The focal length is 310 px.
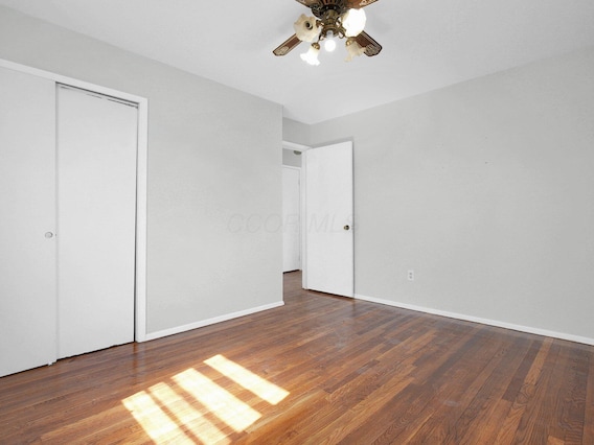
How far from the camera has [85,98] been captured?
2549 mm

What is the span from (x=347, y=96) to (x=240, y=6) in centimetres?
190

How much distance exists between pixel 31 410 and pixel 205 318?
1.59 m

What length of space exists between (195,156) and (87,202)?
1.08 m

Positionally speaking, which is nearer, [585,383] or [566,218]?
[585,383]

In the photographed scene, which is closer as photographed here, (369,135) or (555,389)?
(555,389)

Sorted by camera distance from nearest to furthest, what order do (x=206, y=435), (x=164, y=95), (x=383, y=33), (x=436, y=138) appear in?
(x=206, y=435) → (x=383, y=33) → (x=164, y=95) → (x=436, y=138)

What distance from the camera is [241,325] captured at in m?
3.27

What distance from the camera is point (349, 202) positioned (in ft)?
14.4

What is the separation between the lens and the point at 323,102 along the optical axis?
4.01 m

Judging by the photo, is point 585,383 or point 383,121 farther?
point 383,121

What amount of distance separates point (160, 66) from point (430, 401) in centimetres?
353

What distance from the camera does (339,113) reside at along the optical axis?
4.43m

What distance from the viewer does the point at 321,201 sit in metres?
4.71

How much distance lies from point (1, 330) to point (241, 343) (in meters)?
1.74

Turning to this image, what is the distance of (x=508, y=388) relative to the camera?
80.2 inches

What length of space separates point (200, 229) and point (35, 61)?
6.11ft

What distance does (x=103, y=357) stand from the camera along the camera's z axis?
8.11 feet

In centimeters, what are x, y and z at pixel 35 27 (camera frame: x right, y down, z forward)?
(-198, -147, 228)

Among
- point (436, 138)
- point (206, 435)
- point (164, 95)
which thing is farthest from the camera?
point (436, 138)

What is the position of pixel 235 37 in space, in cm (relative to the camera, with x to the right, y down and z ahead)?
(-52, -156, 257)

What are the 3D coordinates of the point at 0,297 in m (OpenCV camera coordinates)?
(-2.09, 0.53, 2.13)

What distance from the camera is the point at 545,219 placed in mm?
2962
